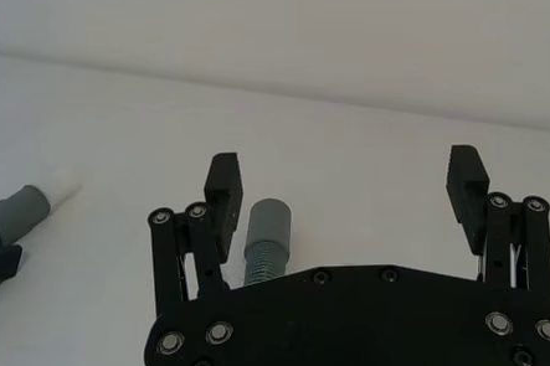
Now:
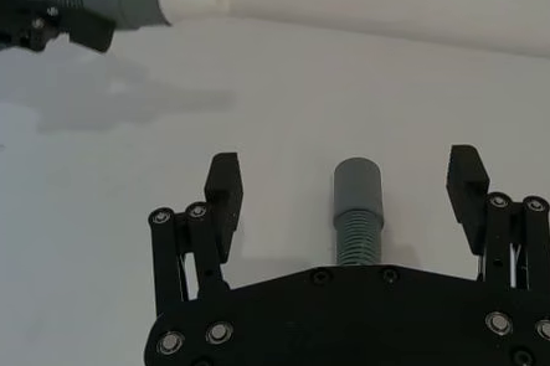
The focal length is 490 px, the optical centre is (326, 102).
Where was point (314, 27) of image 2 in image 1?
[246, 88]
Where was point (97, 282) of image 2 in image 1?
[18, 316]
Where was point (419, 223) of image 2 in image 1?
[325, 257]
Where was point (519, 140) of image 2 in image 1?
[420, 185]
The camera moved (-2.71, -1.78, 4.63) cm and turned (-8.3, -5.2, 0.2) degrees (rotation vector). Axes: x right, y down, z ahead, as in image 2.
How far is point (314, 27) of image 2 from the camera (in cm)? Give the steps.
Match in image 1: (246, 88)
Lens distortion: small
Corrected for the turn = (246, 88) rotated by (8.3, 5.2, -0.2) degrees = (290, 17)
Disparity in x = 290 - 314 = -24 px
Pixels from centre = 290 - 326 = -36 px
Depth = (focal length * move right - pixels from centre * move ahead) / disparity = (490 * (-2.71) - (-36) * 4.63) / (-24) = (-1327.9 - (-166.68)) / (-24) = -1161.22 / (-24) = 48.4 cm
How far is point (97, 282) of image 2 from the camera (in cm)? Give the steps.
Match in image 1: (18, 316)
Lens distortion: small
Corrected for the turn = (18, 316) rotated by (8.3, 5.2, -0.2) degrees = (90, 229)
Disparity in y = 229 - 282 = -53 px
Pixels from centre = 229 - 102 = 127 px
Depth = (focal length * move down - pixels from centre * move ahead) / disparity = (490 * (-1.78) - 127 * 4.63) / (-53) = (-872.2 - 588.01) / (-53) = -1460.21 / (-53) = 27.6 cm
